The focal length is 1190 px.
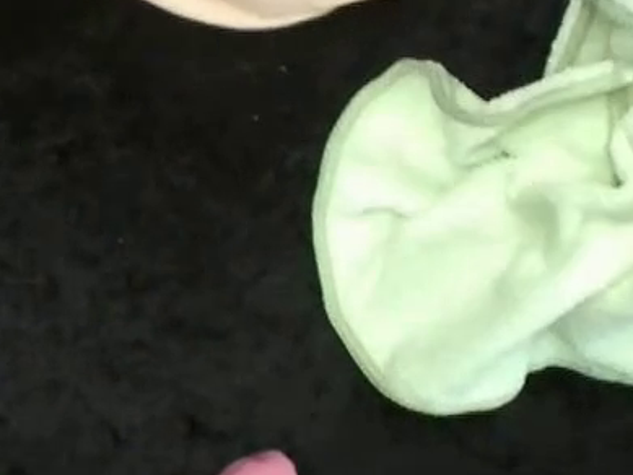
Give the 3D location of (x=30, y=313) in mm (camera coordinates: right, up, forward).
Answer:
(-103, -27, 420)

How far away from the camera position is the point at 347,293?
0.408m

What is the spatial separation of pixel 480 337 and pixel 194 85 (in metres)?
0.133

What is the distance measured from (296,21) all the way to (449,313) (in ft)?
0.372

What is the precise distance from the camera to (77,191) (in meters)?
0.421

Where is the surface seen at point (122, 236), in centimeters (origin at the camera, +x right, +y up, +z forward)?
(-6.9, 0.0, 42.2)

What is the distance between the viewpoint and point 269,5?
1.358 feet

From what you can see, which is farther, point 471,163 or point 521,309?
point 471,163

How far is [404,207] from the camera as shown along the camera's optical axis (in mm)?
410

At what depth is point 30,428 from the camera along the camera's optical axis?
420 millimetres

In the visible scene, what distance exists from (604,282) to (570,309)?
1.7cm

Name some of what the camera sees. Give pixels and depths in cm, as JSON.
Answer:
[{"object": "light green cloth", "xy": [617, 215], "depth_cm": 37.4}]

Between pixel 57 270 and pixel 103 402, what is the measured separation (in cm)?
5.0

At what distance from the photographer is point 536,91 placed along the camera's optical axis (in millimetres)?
391

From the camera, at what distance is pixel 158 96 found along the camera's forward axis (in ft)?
1.387

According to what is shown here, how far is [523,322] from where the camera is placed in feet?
1.249

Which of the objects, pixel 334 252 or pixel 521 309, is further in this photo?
pixel 334 252
